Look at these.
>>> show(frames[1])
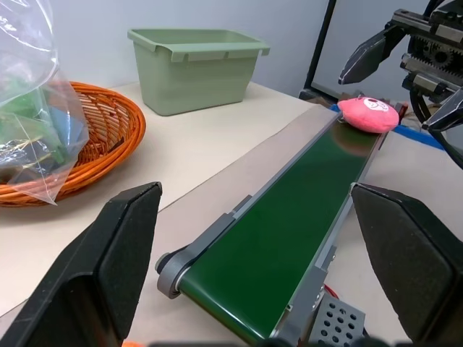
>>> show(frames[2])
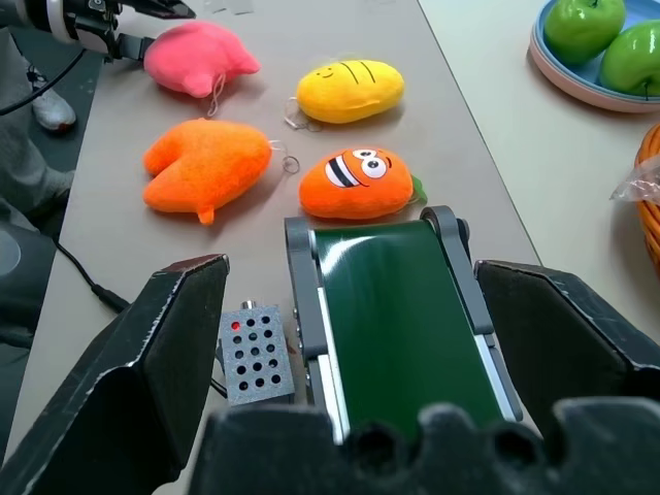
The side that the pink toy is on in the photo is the left.
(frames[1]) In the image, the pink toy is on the right.
